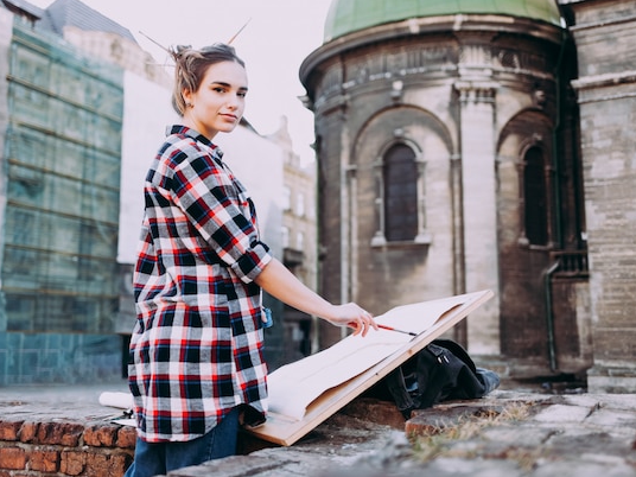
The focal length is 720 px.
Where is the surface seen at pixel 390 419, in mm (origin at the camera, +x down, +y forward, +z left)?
(914, 3669, -368)

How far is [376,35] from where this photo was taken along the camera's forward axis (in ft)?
63.2

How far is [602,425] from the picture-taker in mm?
2542

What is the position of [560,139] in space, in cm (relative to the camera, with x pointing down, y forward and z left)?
(-269, 1980, -659)

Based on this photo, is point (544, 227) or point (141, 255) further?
point (544, 227)

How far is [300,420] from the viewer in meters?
2.94

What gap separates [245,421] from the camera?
282 cm

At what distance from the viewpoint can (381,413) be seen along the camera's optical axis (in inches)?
145

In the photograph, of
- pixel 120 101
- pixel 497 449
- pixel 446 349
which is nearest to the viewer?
pixel 497 449

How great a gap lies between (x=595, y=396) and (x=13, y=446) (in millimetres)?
2838

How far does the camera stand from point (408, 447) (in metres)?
2.10

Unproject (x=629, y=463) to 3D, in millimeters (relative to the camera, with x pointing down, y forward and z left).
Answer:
(578, 1880, -800)

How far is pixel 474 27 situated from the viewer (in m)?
18.5

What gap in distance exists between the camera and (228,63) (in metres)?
2.84

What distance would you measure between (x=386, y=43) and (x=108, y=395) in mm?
16708

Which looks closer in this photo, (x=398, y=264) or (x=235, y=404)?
(x=235, y=404)

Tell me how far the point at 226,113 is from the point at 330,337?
1766cm

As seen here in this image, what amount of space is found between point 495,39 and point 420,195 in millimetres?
4477

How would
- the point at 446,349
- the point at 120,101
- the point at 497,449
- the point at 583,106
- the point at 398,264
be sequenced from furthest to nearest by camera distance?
the point at 120,101, the point at 398,264, the point at 583,106, the point at 446,349, the point at 497,449

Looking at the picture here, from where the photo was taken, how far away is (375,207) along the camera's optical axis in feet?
64.1

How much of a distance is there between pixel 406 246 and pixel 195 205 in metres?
16.5

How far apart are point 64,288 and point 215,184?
20.7 m

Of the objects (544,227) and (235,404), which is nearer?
(235,404)
